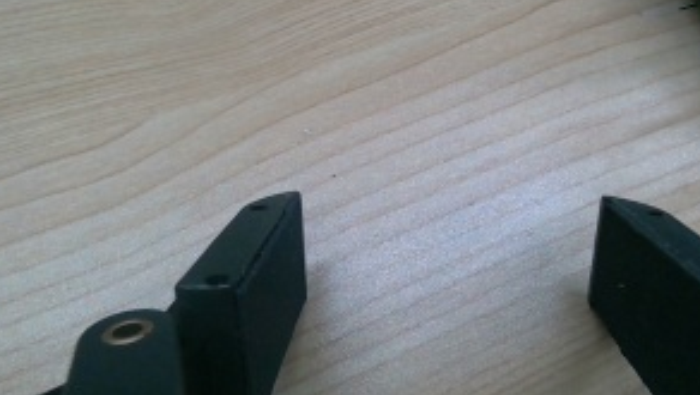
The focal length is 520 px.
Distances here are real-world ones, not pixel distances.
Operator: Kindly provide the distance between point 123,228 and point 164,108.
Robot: Estimated: 1.4 inches.
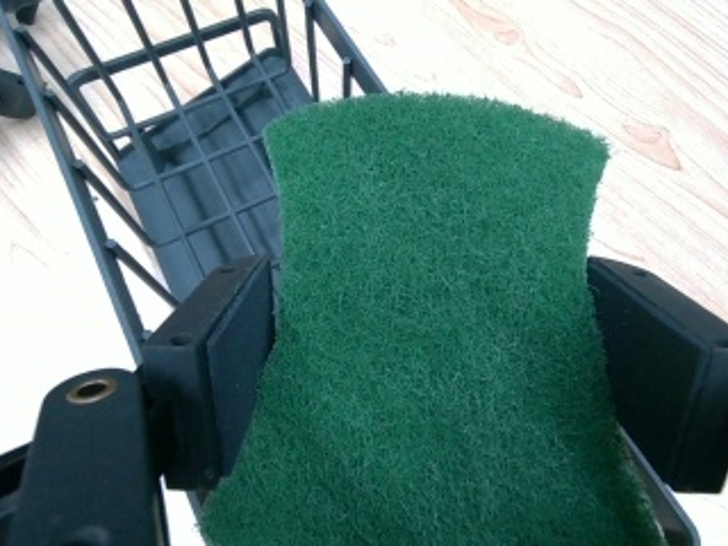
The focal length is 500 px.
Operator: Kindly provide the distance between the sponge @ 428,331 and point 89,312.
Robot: Estimated: 7.7 inches.
